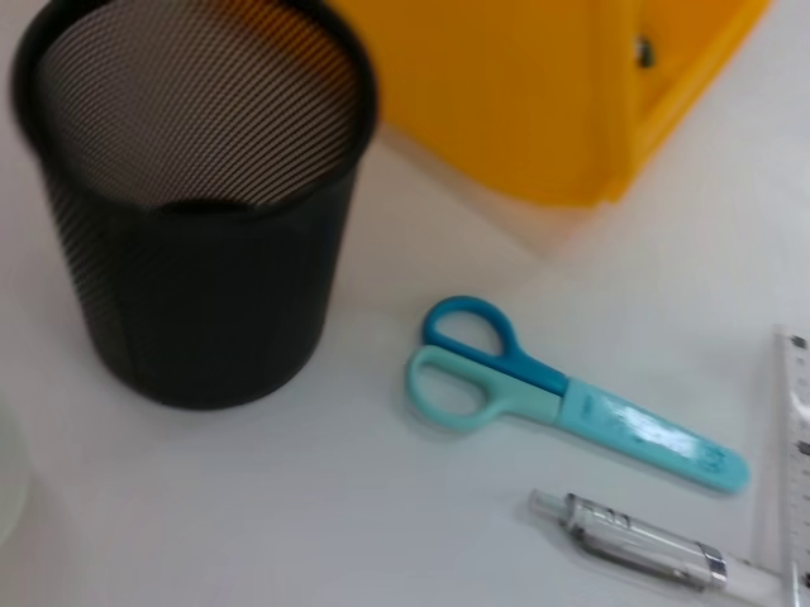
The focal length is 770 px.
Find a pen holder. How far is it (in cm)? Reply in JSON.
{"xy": [198, 129], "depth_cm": 23.7}
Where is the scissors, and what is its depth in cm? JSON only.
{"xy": [522, 386], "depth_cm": 26.1}
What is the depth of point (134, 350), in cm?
21.9
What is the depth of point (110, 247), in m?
0.173
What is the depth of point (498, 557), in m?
0.240
